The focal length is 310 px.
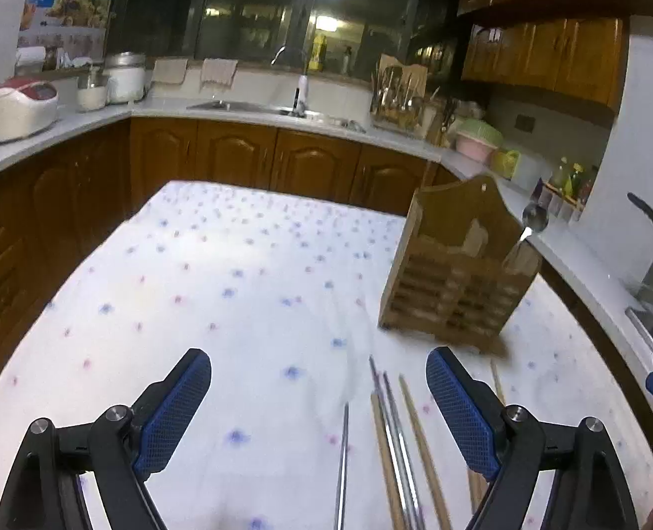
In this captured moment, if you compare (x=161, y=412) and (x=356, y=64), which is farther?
(x=356, y=64)

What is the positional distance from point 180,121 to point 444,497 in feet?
4.595

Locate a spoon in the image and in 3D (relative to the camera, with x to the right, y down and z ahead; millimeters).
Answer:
[534, 220], at (232, -49, 284)

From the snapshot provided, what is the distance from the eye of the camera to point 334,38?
1469 mm

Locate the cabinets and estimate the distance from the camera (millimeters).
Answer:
[231, 160], 1209 millimeters

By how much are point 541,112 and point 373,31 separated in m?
1.077

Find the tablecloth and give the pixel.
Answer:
(241,289)

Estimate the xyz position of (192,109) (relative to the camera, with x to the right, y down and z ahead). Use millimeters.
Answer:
(-575, -680, 1124)

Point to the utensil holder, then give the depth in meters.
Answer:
(460, 269), 0.276 meters

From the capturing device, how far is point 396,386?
26.4 centimetres

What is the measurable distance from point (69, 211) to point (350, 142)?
44.63 inches

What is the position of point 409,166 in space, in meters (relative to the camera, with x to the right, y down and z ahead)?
(0.357, -0.423, 1.241)

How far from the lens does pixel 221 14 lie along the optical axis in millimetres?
1350

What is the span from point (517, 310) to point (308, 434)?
0.378 metres

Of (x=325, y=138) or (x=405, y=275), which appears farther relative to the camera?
(x=325, y=138)

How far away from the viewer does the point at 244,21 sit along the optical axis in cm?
139.2

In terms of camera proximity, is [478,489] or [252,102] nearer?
[478,489]

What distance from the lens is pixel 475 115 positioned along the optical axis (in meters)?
1.595

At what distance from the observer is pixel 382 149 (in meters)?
1.204

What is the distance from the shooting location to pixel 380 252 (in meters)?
0.467

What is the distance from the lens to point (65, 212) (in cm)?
79.0
